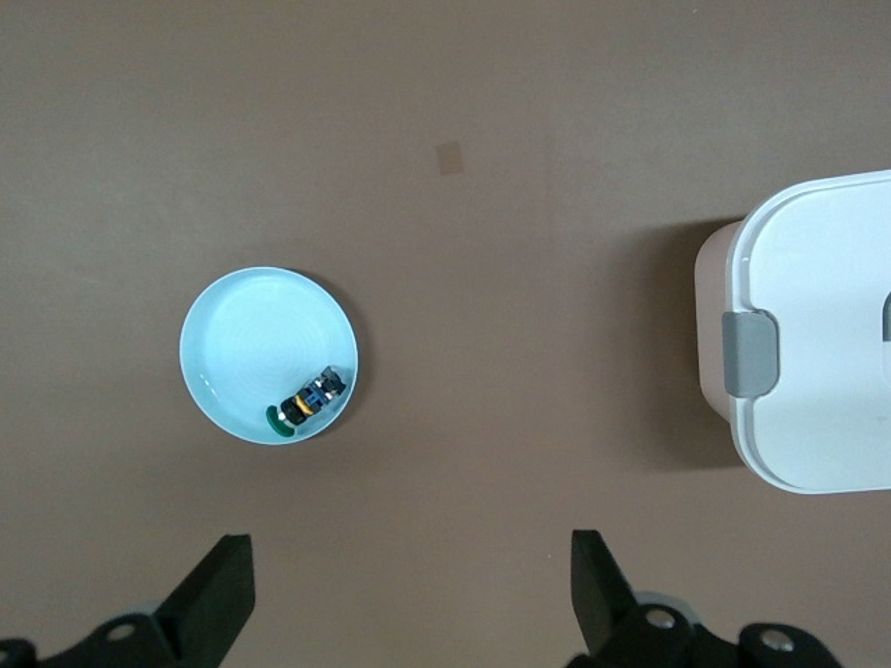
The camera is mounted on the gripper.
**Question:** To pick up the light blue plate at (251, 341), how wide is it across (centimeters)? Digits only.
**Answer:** 18.7

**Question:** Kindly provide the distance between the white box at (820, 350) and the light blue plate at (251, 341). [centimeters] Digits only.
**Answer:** 50.8

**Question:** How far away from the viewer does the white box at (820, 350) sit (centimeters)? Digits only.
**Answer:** 38.8

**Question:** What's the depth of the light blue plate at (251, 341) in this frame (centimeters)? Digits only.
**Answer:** 56.3

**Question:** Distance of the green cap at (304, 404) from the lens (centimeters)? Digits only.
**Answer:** 53.1

